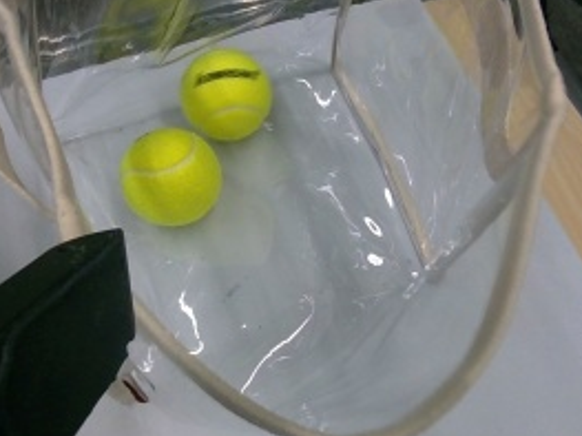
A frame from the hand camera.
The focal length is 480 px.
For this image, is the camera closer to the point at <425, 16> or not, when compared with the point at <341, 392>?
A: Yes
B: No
B: No

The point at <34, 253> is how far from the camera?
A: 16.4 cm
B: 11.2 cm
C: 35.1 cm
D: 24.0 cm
C: 35.1 cm

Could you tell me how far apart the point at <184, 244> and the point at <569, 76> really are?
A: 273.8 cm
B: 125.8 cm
B: 125.8 cm

